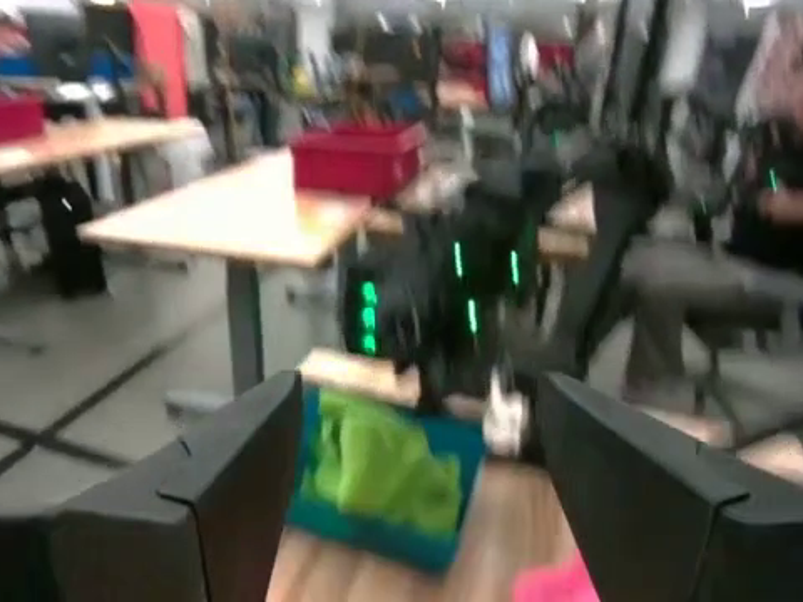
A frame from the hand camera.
the green towel seen at <377, 474> grip opening	11.7 cm
distance from camera to the green towel seen at <377, 474>	57.3 cm
the pink towel seen at <559, 576> depth from viewpoint	57.1 cm
the green towel seen at <377, 474> overall length	17.3 cm
